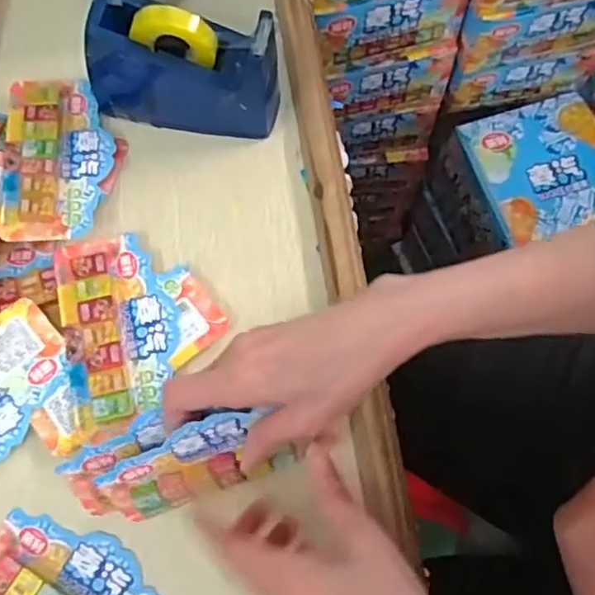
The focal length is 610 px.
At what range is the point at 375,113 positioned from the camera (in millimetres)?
717

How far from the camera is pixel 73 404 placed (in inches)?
16.04

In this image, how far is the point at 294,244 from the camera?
17.84 inches

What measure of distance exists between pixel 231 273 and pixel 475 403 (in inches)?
8.72

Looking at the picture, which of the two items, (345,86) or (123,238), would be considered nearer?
(123,238)

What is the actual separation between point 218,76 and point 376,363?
0.793ft

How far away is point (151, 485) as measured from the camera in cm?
36.9

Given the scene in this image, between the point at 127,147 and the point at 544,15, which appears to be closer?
the point at 127,147

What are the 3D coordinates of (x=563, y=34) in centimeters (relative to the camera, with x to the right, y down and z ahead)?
(26.3, -26.1, 62.0)

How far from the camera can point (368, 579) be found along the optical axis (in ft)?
0.94

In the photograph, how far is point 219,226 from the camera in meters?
0.46

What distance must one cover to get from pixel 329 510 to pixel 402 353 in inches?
3.66

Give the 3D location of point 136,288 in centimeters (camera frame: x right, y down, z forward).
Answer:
(-11.6, -0.6, 43.6)

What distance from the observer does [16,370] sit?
0.41 m

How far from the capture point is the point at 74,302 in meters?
0.42

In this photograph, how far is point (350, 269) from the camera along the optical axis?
439 millimetres

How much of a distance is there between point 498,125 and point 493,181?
0.237ft

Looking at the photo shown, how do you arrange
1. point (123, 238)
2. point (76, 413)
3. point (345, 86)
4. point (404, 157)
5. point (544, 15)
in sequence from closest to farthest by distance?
point (76, 413), point (123, 238), point (544, 15), point (345, 86), point (404, 157)

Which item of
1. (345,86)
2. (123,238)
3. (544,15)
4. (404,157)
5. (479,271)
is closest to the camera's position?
(479,271)

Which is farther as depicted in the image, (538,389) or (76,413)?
(538,389)

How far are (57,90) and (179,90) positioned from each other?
113mm

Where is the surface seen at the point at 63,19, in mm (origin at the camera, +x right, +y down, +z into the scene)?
(-200, -238, 521)

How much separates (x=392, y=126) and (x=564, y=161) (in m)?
0.20
